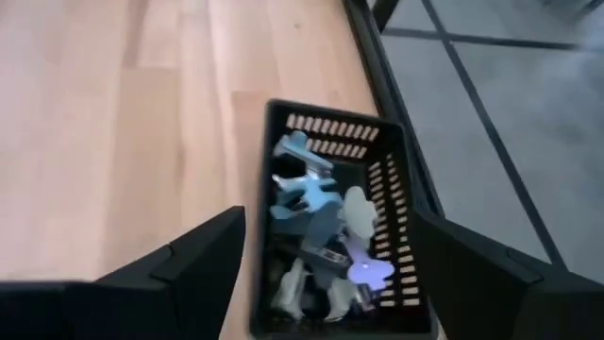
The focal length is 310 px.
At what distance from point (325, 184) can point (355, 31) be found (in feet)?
0.714

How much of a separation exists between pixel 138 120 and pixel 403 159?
21.6cm

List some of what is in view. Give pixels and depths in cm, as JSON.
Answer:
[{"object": "pastel claw-shaped stapler removers", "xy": [311, 193], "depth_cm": 21.0}]

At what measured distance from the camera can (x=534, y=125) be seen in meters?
1.687

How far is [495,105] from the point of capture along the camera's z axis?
1686 mm

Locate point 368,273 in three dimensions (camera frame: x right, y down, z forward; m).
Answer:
(0.045, 0.068, 0.200)

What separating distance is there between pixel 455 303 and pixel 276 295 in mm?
147

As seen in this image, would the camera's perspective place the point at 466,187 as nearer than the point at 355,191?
No

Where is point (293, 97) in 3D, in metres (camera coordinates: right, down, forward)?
(-0.007, -0.071, 0.299)

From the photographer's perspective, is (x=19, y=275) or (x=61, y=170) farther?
(x=61, y=170)

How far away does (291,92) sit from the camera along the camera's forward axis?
0.990 ft

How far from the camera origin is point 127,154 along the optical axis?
236mm

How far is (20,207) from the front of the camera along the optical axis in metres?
0.202

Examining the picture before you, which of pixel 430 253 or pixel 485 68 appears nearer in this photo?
pixel 430 253

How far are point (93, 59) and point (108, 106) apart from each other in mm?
53

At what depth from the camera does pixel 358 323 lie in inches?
7.36

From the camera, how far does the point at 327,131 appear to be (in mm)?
248

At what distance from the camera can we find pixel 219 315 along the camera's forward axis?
84 mm
